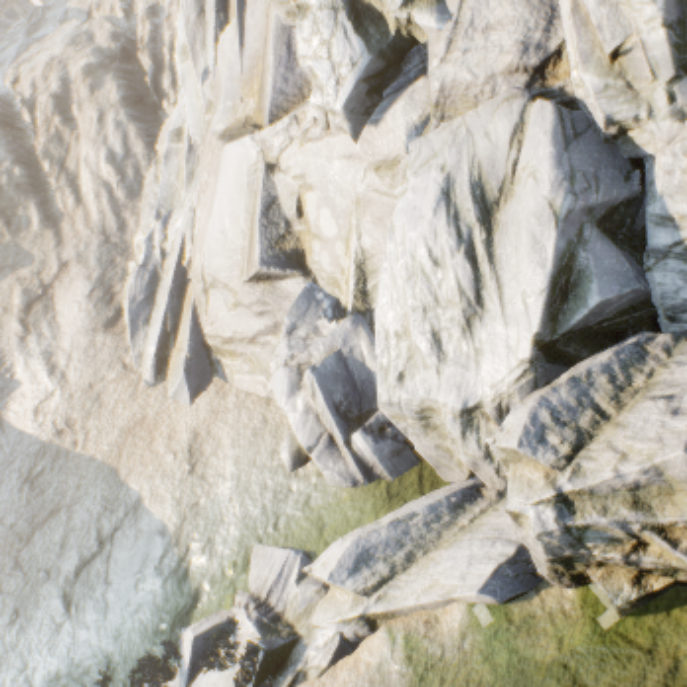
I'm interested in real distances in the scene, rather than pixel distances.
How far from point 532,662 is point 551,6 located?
10330 millimetres

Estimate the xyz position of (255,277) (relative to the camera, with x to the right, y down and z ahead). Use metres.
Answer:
(-2.37, -1.82, 17.87)

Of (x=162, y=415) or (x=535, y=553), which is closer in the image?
(x=535, y=553)

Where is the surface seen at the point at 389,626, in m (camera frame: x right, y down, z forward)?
(0.81, 4.73, 10.40)

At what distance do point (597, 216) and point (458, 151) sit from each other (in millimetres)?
3347

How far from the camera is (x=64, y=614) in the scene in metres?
17.4

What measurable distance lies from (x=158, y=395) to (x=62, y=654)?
7.79 metres

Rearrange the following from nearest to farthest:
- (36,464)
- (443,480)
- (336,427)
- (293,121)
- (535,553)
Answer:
(535,553)
(443,480)
(336,427)
(293,121)
(36,464)

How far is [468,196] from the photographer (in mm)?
11128

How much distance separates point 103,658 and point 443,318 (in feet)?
38.8

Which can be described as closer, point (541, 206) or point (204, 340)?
point (541, 206)

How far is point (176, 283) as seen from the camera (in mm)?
22194

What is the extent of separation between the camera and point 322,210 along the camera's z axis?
15784 millimetres

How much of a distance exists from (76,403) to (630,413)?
66.9ft

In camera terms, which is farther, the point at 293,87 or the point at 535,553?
the point at 293,87

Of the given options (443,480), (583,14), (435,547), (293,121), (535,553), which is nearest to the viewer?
(535,553)

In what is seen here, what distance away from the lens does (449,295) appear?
10.9 metres

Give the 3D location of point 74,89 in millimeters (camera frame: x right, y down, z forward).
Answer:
(-13394, -12729, 33205)

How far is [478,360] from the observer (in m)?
10.3

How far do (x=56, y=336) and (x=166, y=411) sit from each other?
844cm

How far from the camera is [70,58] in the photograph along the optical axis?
36.6 m

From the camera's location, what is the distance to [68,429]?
74.8 ft

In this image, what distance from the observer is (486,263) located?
10455 mm
